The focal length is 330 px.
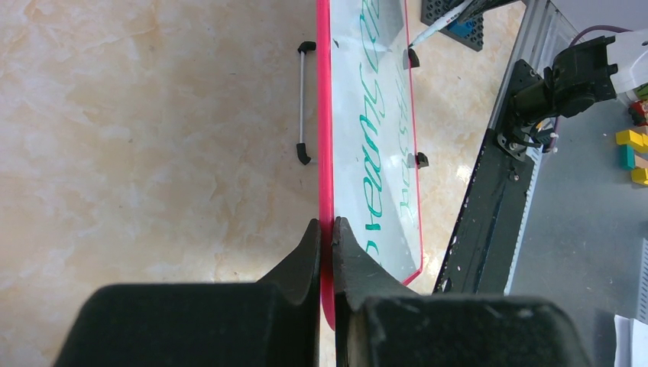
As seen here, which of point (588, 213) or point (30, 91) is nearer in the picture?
point (30, 91)

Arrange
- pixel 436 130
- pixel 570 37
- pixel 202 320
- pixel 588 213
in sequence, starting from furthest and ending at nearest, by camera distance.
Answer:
pixel 570 37
pixel 588 213
pixel 436 130
pixel 202 320

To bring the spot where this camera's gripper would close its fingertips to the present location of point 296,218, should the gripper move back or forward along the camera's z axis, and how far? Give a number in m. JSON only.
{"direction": "forward", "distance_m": 0.228}

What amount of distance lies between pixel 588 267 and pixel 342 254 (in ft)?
2.290

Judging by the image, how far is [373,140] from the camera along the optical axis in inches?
8.63

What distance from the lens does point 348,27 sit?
0.191 meters

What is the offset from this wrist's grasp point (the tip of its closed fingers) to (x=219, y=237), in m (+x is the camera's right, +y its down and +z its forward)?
(-0.113, 0.035, 0.188)

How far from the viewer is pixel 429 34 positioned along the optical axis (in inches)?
14.25

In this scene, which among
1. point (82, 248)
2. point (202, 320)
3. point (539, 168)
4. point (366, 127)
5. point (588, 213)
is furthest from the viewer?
point (588, 213)

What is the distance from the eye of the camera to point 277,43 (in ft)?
1.328

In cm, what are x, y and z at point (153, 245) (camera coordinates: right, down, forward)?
(-16.6, 5.9, 31.0)

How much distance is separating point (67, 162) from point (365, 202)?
0.276 meters

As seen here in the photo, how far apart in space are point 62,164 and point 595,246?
823 millimetres

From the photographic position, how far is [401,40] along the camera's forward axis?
37.9cm

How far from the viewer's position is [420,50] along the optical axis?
511mm

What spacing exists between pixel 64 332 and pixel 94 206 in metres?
0.107

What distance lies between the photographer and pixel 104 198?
0.300 metres

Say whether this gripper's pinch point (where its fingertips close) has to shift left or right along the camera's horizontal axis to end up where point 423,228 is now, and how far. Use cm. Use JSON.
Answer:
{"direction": "right", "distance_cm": 12.9}

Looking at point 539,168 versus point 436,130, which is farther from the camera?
point 539,168

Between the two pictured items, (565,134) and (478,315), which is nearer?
(478,315)

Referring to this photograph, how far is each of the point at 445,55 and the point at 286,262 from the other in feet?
1.760

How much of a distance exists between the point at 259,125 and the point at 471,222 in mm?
339

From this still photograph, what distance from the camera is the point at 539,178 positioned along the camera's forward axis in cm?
58.2

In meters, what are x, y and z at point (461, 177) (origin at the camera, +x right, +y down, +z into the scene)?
(0.200, -0.009, 0.502)

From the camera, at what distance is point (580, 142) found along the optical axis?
66.1cm

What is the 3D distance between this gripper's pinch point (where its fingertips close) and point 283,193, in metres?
0.232

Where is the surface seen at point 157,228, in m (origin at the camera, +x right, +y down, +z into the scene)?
(-0.165, 0.043, 0.314)
